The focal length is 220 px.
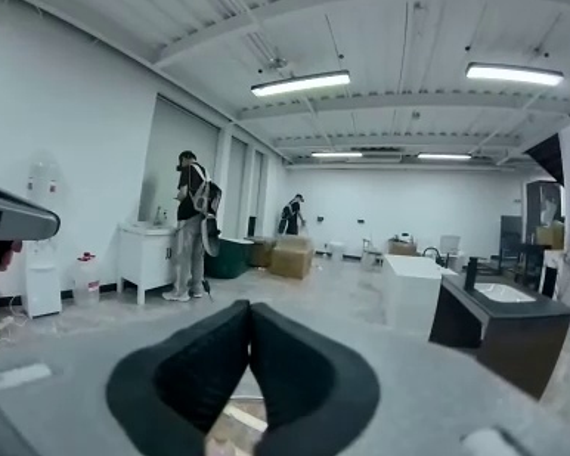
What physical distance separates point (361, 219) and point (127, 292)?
16.710ft

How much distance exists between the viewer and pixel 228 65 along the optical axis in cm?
234.6

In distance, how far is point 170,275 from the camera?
2415 millimetres

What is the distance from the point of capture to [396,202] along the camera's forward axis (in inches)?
209.11

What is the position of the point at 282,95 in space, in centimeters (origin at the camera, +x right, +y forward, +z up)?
(1.7, 315.0, 208.1)

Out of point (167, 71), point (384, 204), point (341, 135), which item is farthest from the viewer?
point (384, 204)

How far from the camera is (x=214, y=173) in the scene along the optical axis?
3.85m

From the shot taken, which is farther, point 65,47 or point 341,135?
point 341,135

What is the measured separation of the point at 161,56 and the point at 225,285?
3174 mm

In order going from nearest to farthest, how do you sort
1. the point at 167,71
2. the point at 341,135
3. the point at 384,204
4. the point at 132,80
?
the point at 132,80 < the point at 167,71 < the point at 341,135 < the point at 384,204

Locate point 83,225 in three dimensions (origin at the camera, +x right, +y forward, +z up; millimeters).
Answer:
(-2023, 1736, -47)

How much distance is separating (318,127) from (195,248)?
3440 millimetres

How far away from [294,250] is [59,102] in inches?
155.63

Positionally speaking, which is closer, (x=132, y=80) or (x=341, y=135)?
(x=132, y=80)

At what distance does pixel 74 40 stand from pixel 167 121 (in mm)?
1618

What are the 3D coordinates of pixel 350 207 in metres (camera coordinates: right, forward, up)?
(1.660, 5.626, 0.494)

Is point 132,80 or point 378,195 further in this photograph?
point 378,195

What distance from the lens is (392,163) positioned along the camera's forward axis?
5.08 m

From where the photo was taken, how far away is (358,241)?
5659 mm

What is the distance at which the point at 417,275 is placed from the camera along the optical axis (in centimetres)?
238.3

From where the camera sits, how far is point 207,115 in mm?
3284

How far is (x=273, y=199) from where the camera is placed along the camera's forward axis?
5737 mm

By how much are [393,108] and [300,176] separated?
3.35 m
